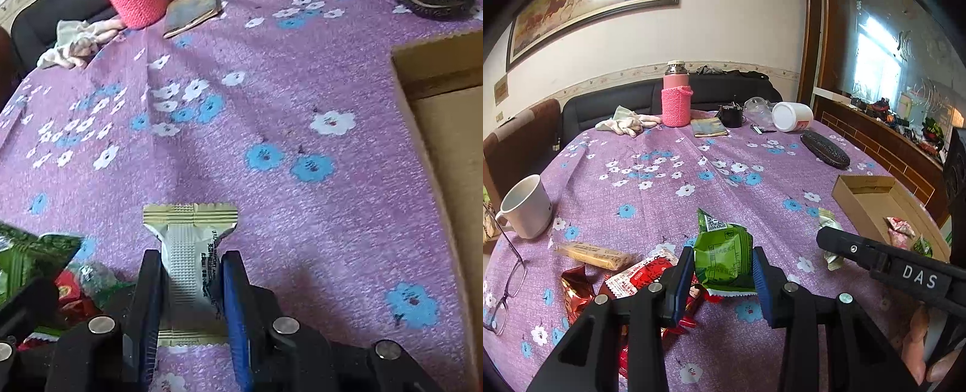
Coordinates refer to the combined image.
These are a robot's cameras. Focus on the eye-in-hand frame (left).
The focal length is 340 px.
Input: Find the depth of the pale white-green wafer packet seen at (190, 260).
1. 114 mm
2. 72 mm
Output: 1
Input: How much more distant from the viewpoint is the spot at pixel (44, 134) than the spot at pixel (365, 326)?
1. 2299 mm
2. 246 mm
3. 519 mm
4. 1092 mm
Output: 2
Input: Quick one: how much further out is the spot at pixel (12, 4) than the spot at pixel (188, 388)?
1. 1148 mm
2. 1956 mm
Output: 1
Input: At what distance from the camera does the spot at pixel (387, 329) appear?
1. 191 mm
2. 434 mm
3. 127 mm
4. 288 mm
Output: 3
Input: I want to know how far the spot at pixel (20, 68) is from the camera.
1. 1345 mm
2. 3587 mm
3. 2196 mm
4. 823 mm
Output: 1
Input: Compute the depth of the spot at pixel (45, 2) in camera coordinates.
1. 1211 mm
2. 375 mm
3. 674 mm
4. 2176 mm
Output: 1
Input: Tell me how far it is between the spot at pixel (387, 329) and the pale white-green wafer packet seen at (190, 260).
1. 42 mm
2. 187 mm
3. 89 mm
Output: 3
